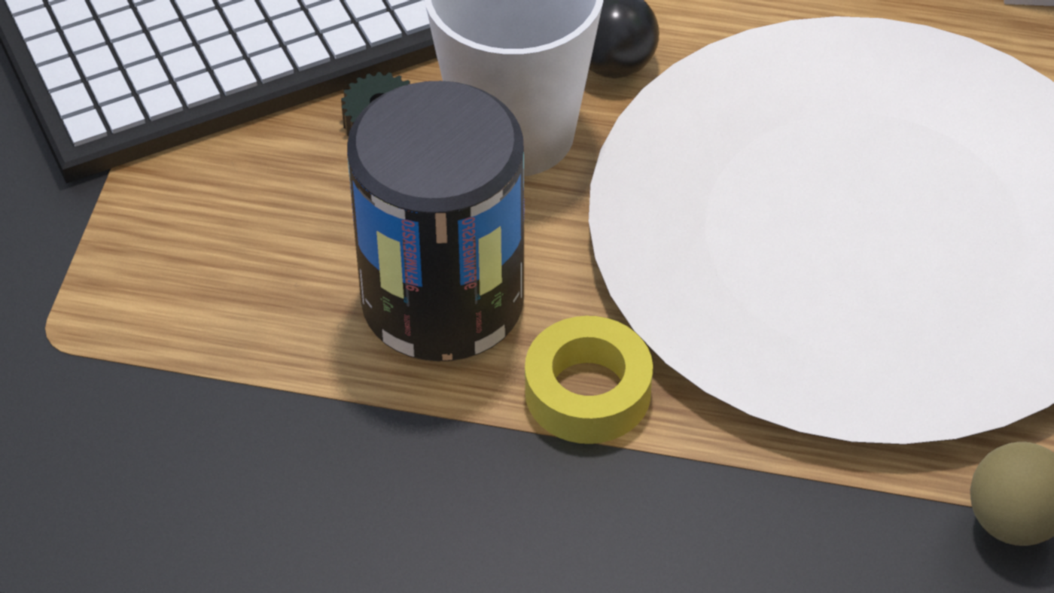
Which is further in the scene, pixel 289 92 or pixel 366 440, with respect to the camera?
pixel 289 92

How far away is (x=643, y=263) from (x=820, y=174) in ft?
0.346

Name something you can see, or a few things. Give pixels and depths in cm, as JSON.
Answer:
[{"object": "ball", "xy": [624, 38], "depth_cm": 111.0}]

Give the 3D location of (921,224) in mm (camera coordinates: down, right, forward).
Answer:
(-33, 183, 1078)

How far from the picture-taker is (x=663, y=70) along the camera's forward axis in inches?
45.09

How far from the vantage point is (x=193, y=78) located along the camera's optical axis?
111.9 cm

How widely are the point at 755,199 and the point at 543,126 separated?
4.18 inches

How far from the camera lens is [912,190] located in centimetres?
109.1

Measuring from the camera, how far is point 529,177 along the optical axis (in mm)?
1102

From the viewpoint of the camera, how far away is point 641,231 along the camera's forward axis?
1.065m

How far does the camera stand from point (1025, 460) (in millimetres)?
949

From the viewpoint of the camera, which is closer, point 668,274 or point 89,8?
point 668,274

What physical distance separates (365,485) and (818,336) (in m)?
0.214

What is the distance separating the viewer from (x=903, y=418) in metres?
0.998

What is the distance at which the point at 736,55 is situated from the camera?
1.132 metres

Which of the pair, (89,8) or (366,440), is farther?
(89,8)

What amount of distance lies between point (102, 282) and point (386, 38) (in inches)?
7.42

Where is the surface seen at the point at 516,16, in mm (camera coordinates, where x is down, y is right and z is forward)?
(-133, -5, 1102)
